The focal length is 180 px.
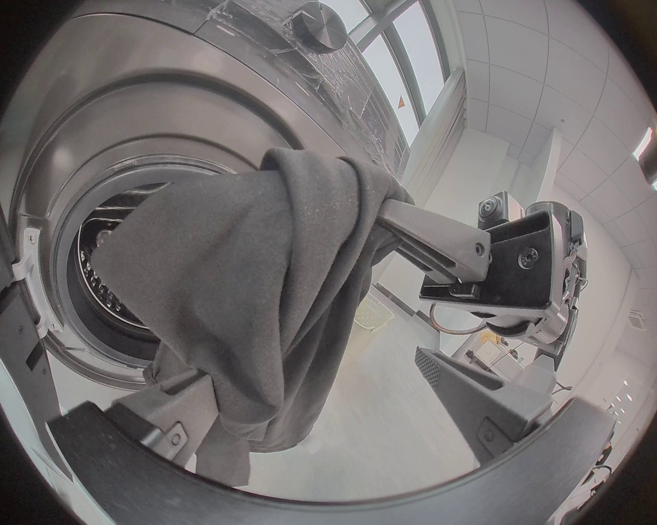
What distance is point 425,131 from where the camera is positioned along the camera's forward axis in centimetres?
135.2

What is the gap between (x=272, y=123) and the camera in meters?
0.140

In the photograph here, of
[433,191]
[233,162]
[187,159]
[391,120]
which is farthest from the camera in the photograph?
[433,191]

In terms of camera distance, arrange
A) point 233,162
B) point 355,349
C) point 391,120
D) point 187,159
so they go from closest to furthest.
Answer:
point 187,159, point 233,162, point 391,120, point 355,349

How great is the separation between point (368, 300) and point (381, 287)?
169.6cm

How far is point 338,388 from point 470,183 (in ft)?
9.163

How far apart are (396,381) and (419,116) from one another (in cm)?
235.5

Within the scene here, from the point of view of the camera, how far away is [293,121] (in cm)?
14.6

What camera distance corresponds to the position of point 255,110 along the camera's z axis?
0.122m

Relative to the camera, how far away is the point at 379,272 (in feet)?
8.029

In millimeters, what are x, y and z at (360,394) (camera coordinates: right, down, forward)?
(155, 641, 720)

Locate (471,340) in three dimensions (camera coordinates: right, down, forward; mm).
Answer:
(1331, 735, 1291)

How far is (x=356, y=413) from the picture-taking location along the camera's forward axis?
61.2cm

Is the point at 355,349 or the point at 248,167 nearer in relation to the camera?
the point at 248,167

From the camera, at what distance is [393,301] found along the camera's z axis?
2442 millimetres

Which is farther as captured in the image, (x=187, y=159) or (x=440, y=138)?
(x=440, y=138)

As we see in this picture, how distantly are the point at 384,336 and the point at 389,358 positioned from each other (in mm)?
265

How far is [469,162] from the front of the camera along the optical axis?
188.9 cm

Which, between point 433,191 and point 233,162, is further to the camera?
point 433,191

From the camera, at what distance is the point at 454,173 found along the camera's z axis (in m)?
2.016

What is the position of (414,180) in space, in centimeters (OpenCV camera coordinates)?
(85.3, -80.9, 156.1)

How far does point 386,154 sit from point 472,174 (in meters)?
2.719

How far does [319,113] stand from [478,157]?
302.1 centimetres
